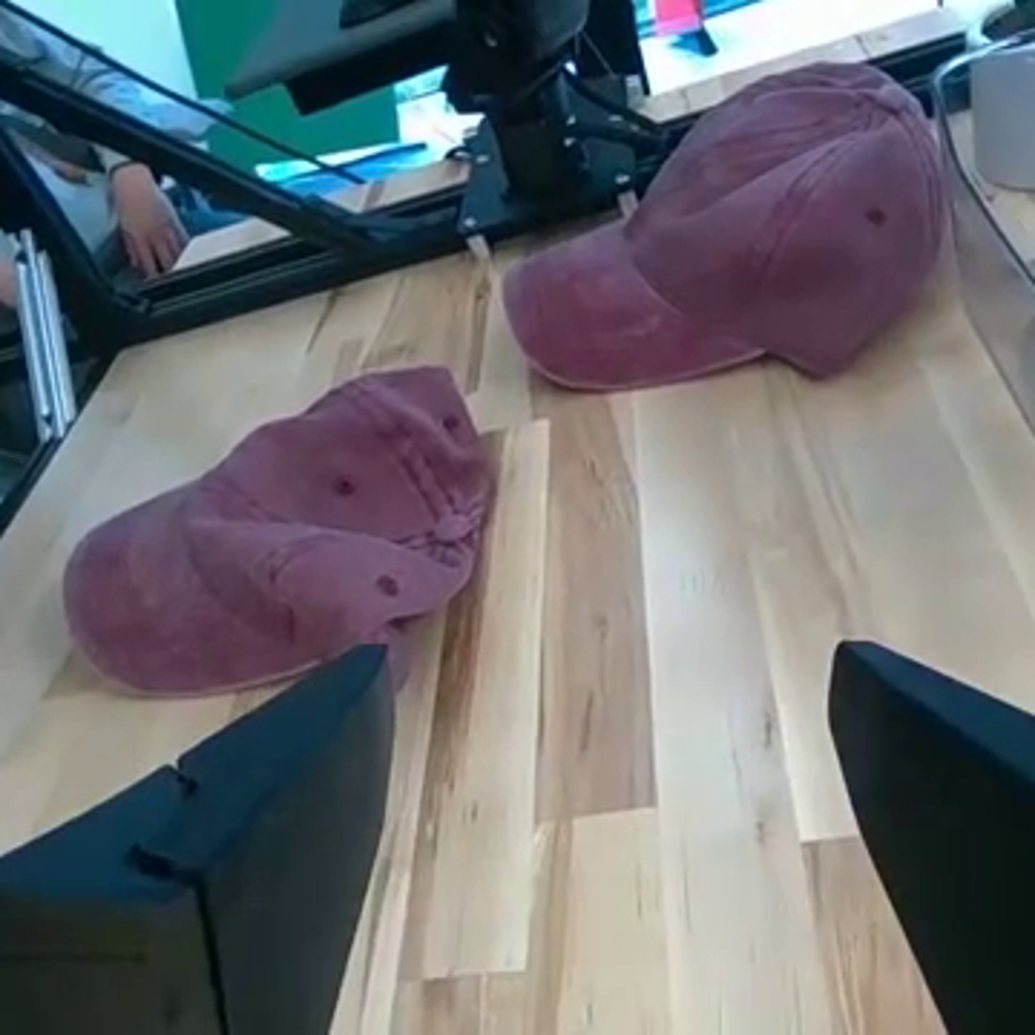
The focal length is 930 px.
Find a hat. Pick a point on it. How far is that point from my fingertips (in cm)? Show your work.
Where the fingertips would meet: at (631, 678), depth ≈ 10.9 cm
Hat: at (769, 257), depth ≈ 44.4 cm
Ahead = object depth - fingertip depth = 44.4 - 10.9 = 33.5 cm
Right of the fingertips ≈ 9.8 cm
Down from the fingertips ≈ -14.4 cm
Straight-line distance = √(ahead² + right² + down²) = √(33.5² + 9.8² + (-14.4)²) = 37.8 cm
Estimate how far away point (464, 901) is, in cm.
31.4
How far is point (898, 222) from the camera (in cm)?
43.8
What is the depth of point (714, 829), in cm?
30.4
